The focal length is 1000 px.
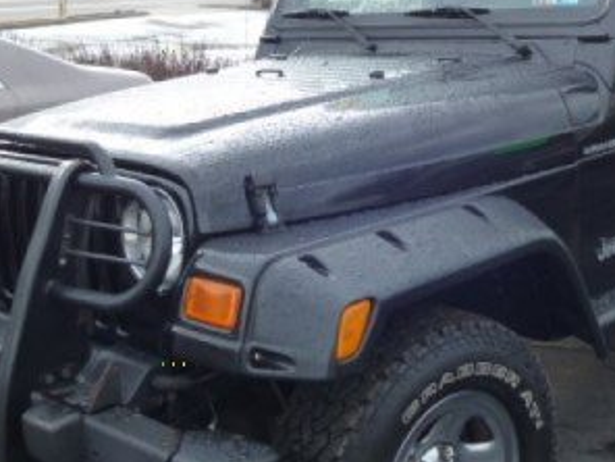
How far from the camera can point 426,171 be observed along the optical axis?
287 cm

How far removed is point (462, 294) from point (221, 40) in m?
23.8

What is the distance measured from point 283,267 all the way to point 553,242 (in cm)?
92

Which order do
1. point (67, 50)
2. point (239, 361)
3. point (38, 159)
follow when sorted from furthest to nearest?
point (67, 50) → point (38, 159) → point (239, 361)

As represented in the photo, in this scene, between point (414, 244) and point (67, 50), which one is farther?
point (67, 50)

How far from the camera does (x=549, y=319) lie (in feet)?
10.6

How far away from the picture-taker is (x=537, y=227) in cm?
292

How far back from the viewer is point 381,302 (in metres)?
2.45

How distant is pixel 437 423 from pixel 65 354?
1.00 meters

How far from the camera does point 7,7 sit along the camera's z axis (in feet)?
143

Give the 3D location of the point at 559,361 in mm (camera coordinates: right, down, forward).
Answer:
(1231, 633, 4851)

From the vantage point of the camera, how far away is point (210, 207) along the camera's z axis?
2.52 m

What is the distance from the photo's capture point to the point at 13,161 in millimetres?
2843

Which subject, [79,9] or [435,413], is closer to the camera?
[435,413]

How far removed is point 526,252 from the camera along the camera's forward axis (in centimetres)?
285

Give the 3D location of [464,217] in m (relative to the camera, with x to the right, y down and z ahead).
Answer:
(0.45, -0.04, 2.81)

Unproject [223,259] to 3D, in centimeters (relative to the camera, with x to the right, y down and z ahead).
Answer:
(-20, 6, 247)

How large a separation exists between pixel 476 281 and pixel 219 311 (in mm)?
971

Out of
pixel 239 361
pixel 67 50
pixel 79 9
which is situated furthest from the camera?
pixel 79 9

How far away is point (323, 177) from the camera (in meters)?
2.69

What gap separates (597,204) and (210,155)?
57.2 inches

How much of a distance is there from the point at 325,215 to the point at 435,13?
1348 mm
